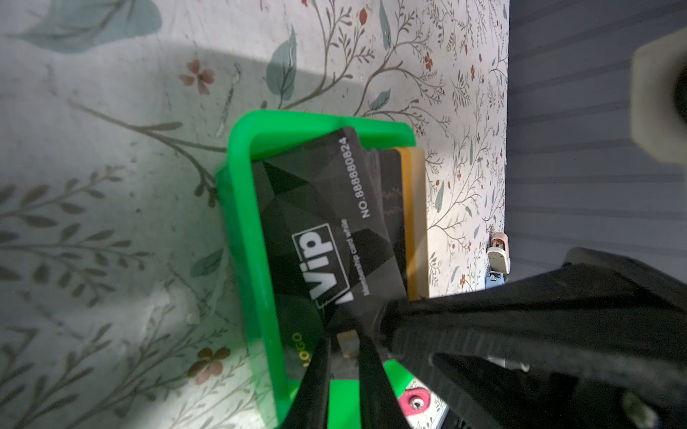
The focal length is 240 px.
* **the spot at pixel x=615, y=120 depth estimate:** 40.0 cm.
* **more distant of the spot at pixel x=300, y=100 / the spot at pixel x=411, y=28:** The spot at pixel x=411, y=28.
* **range to the spot at pixel x=229, y=344:** 10.1 cm.
* **the spot at pixel x=476, y=348 depth (from camera):** 7.7 cm.
* **the spot at pixel x=128, y=268 z-depth:** 7.6 cm.
